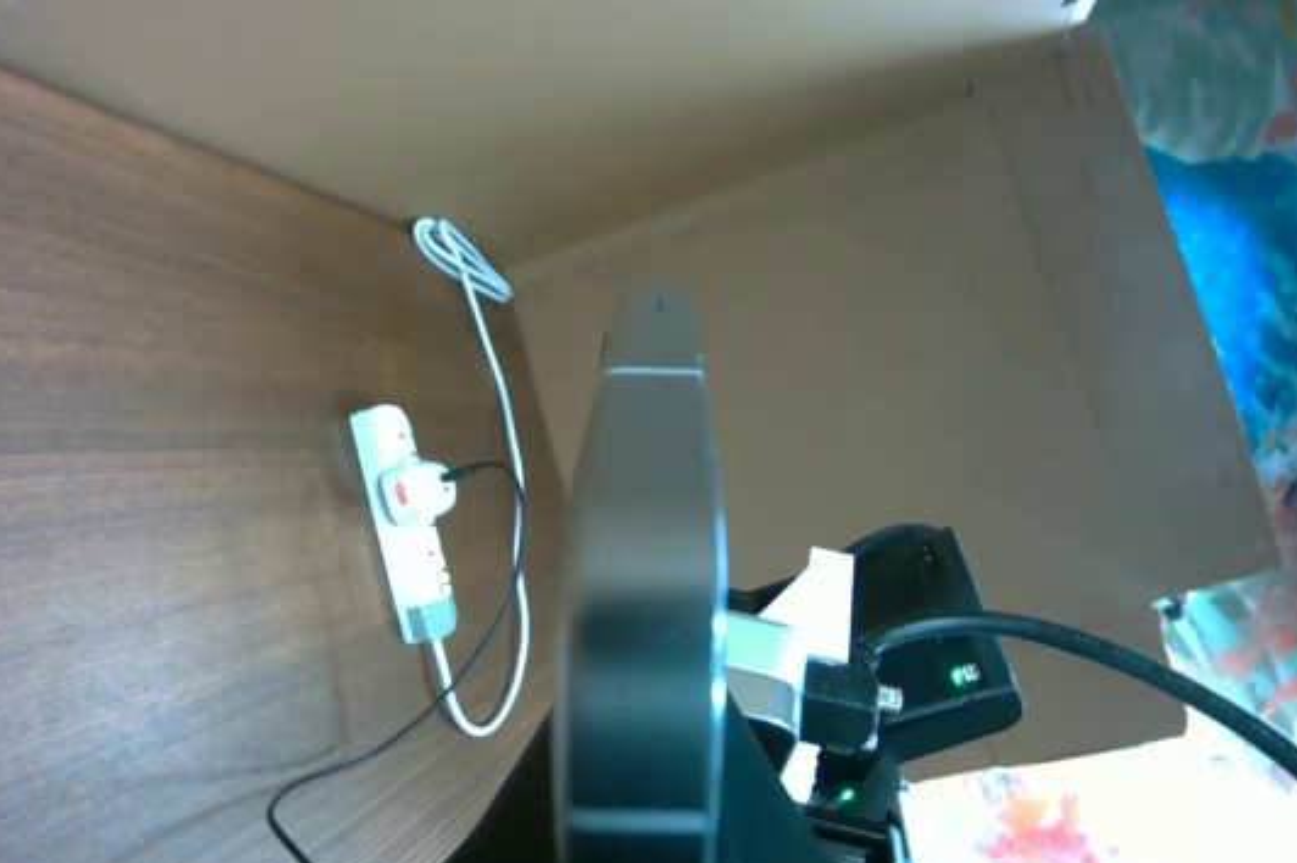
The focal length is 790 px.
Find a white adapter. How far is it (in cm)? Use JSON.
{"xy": [410, 491], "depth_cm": 64.0}
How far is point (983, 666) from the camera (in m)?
0.237
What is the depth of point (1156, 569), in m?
0.860
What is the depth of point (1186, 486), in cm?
85.0
